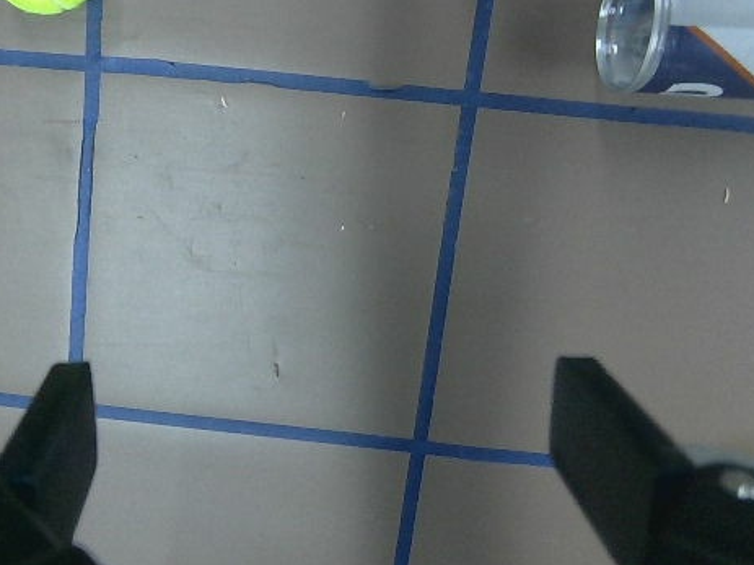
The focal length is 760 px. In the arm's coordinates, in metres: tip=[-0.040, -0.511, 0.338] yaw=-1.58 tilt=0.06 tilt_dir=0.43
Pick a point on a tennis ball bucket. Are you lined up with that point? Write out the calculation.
Tennis ball bucket: pixel (694, 49)
Spot straight below the gripper: (311, 171)
Offset right in the image ≈ 0.197 m
Offset up in the image ≈ 0.071 m
Image right, in the arm's axes = (cos(yaw), sin(yaw)) = (cos(-1.58), sin(-1.58)) = (-0.009, -1.000)
Image up, in the arm's axes = (-sin(yaw), cos(yaw)) = (1.000, -0.009)
Move = offset right × image right + offset up × image up = 0.197 × (-0.009, -1.000) + 0.071 × (1.000, -0.009) = (0.069, -0.198) m
New position = tip + move = (-0.040, -0.511) + (0.069, -0.198) = (0.029, -0.709) m
Distance to move = √(0.069² + (-0.198)²) = 0.210 m
Lined up (within 0.02 m)? 0.210 ≥ 0.02, so no
